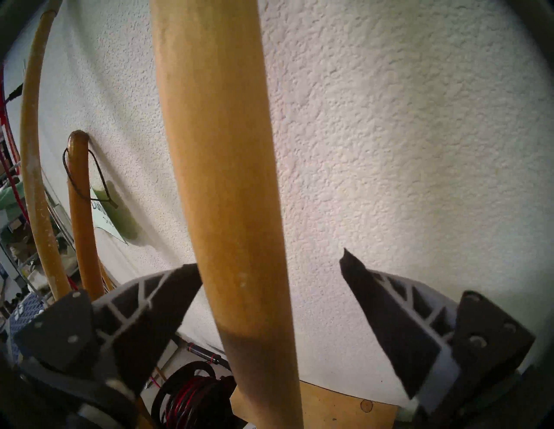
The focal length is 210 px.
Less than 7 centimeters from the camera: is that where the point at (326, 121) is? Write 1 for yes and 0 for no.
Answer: 0
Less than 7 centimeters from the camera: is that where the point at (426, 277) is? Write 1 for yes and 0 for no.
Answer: 0
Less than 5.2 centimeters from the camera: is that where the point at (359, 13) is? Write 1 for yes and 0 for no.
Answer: 0
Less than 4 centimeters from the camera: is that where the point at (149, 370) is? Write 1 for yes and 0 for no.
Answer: 0
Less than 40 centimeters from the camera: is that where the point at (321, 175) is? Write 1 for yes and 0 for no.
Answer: 1
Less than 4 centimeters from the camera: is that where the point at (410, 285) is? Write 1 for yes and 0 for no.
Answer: 0
